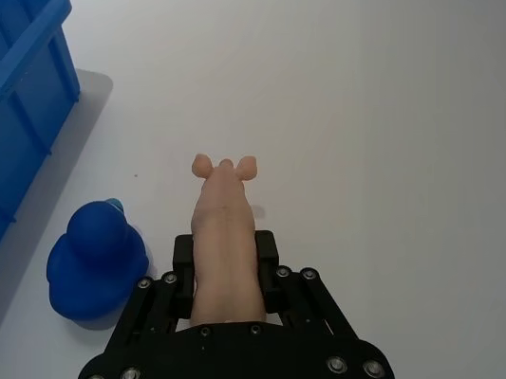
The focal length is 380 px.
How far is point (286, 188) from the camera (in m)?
0.227
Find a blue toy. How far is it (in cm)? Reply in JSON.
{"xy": [97, 261], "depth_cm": 15.9}
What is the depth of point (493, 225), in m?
0.220
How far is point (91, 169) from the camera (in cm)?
22.7
